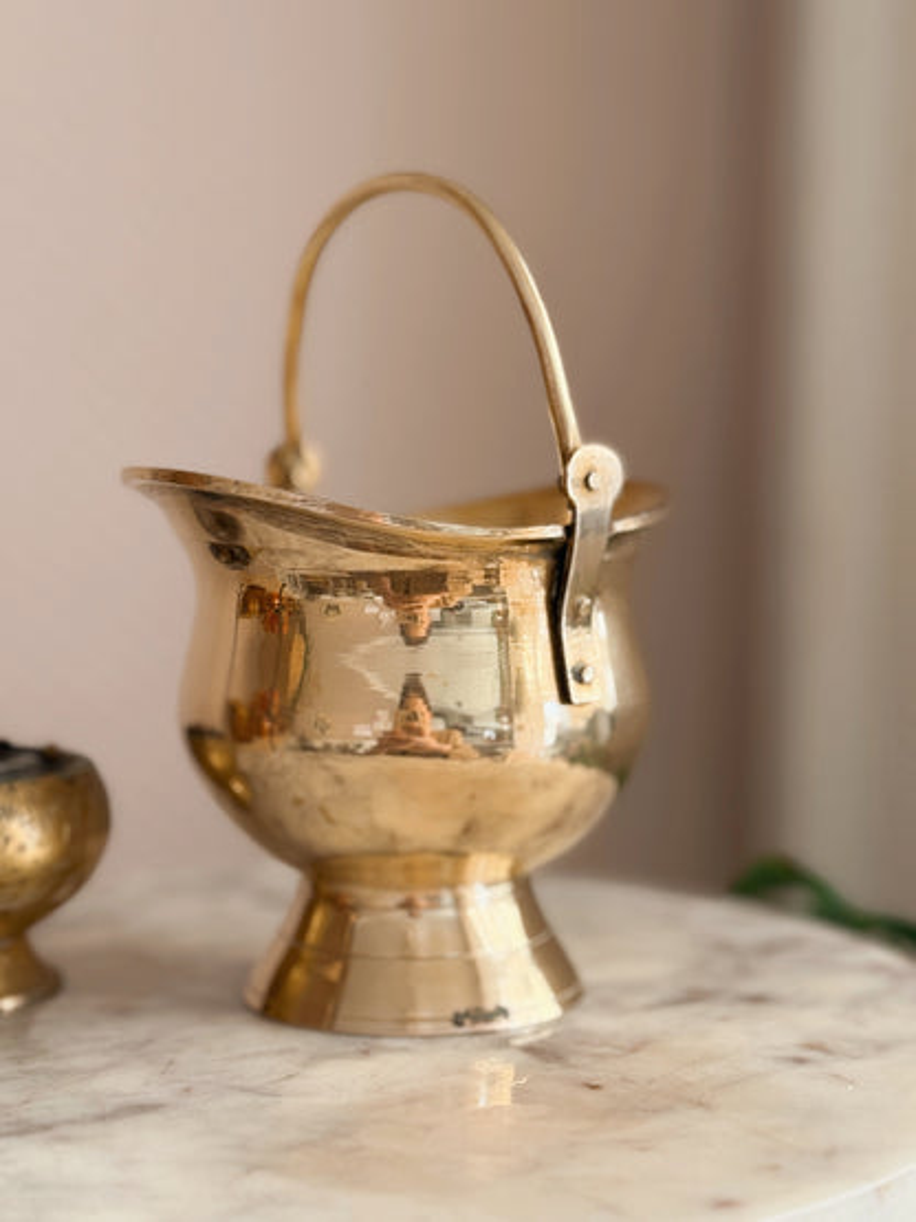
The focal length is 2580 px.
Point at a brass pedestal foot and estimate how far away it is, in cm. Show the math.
Position in the image: (412, 952)
Opposite edges: (271, 952), (571, 965)
Size in the image = sqrt((571 - 271)^2 + (965 - 952)^2) = 300 px
Actual size ≈ 6.7 cm
Depth = focal length * actual size / size in the image = 2580 * 6.7 / 300 = 57.6 cm
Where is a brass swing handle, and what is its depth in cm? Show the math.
Position in the image: (573, 456)
Opposite edges: (344, 197), (595, 694)
Size in the image = sqrt((595 - 344)^2 + (694 - 197)^2) = 557 px
Actual size ≈ 12.0 cm
Depth = focal length * actual size / size in the image = 2580 * 12.0 / 557 = 55.6 cm
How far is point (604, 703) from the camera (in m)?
0.572
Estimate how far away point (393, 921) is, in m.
0.572
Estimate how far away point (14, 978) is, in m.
0.589
